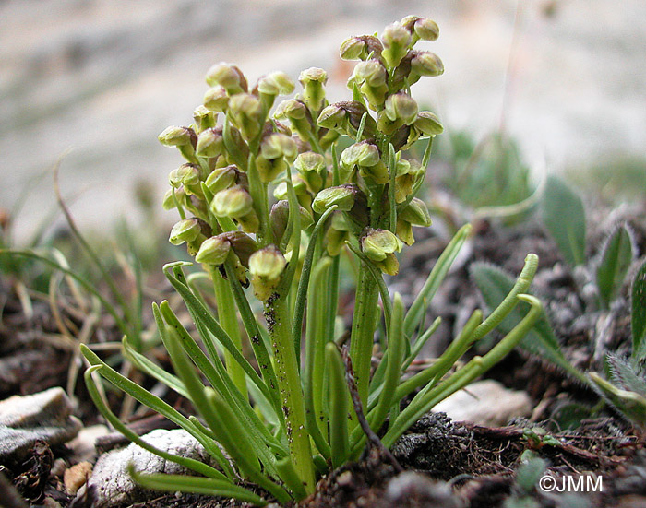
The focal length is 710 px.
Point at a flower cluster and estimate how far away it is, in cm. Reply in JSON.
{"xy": [305, 159], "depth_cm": 8.3}
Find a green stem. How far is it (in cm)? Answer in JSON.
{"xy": [289, 387], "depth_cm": 8.0}
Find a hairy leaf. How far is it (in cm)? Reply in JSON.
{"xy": [565, 219], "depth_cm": 12.6}
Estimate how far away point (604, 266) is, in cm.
11.1
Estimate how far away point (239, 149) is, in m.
0.08
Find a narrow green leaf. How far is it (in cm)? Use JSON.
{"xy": [156, 407], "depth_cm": 8.4}
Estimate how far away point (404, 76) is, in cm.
8.0
